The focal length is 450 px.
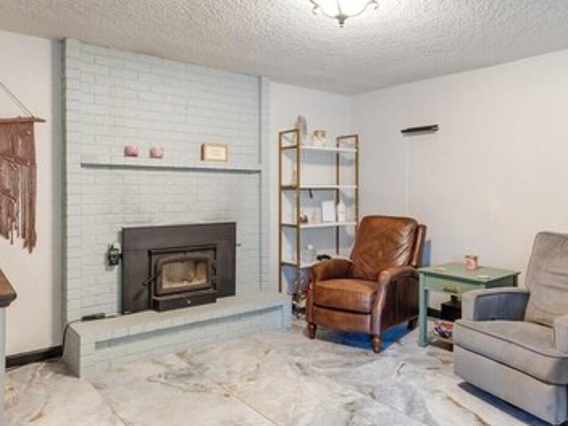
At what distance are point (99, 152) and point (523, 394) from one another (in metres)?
3.36

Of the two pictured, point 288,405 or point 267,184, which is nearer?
point 288,405

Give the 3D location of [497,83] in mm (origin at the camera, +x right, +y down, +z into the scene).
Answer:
(1881, -1140, 3715)

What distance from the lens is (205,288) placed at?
417 centimetres

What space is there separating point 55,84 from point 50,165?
2.01ft

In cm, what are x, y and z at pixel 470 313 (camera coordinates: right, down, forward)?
(123, 66, 287)

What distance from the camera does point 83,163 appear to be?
3.65 m

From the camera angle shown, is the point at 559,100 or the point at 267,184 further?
the point at 267,184

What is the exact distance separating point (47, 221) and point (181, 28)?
5.83 feet

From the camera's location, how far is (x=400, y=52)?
11.4 ft

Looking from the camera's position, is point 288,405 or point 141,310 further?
point 141,310

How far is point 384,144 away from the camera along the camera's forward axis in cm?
482

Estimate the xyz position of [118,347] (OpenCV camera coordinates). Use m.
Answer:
(-1.16, 0.96, 3.50)

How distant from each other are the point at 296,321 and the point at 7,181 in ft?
8.63

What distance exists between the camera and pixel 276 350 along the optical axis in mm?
3650

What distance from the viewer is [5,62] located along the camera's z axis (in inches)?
136

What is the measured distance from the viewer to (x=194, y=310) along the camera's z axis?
388 cm

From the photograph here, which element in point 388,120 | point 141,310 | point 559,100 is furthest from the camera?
point 388,120

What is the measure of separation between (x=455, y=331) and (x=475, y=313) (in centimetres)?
19

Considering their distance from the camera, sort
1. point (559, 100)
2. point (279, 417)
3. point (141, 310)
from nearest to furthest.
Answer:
point (279, 417), point (559, 100), point (141, 310)

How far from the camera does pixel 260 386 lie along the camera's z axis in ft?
9.89

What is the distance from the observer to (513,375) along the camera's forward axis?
7.91ft

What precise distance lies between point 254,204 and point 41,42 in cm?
215
